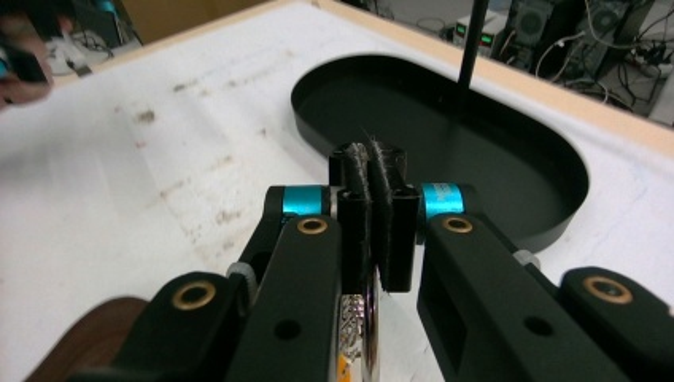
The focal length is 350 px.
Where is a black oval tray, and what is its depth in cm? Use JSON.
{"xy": [372, 96], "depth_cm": 40.1}
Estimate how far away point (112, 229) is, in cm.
29.9
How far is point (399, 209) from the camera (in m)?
0.083
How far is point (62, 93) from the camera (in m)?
0.470
